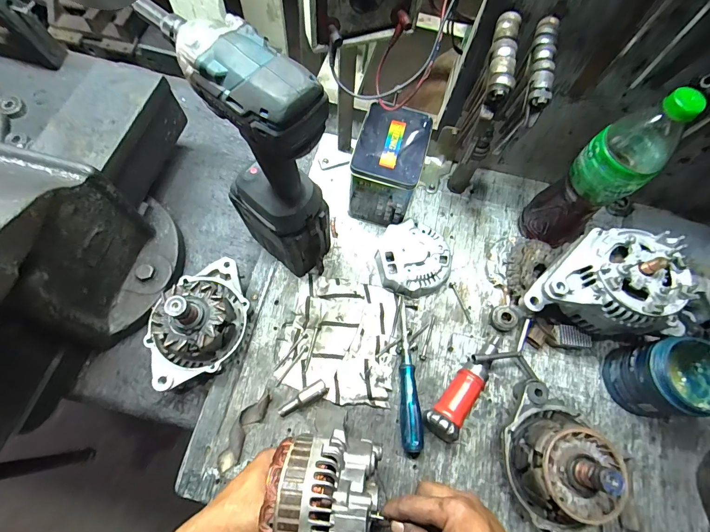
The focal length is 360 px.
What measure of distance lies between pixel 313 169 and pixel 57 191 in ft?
1.161

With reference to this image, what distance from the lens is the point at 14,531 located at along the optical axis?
3.721 feet

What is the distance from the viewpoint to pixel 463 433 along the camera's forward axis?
0.477 meters

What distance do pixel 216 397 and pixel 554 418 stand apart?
438mm

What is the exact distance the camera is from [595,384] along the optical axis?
51.2 centimetres

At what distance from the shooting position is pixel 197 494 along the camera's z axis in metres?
0.440

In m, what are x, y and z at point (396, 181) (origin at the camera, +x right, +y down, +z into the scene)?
(0.055, -0.113, 0.478)

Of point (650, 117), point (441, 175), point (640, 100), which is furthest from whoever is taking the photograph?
point (441, 175)

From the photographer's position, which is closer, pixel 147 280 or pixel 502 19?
pixel 502 19

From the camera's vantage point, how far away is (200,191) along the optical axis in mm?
629

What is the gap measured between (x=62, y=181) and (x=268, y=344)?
0.305 meters

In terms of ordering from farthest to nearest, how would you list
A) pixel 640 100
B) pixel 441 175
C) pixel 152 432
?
1. pixel 152 432
2. pixel 441 175
3. pixel 640 100

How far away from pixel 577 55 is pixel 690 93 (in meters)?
0.126

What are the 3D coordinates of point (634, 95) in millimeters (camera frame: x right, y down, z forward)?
(348, -212, 447)

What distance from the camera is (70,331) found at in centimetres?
42.5

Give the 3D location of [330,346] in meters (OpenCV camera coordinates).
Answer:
(-0.034, 0.111, 0.497)

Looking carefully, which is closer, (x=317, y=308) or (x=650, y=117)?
(x=650, y=117)

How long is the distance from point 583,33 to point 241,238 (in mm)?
531

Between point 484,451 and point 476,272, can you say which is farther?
point 476,272

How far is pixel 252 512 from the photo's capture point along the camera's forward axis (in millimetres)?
345

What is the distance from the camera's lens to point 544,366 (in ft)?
1.697

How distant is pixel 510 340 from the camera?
0.529 metres

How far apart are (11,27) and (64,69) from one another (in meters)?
0.103
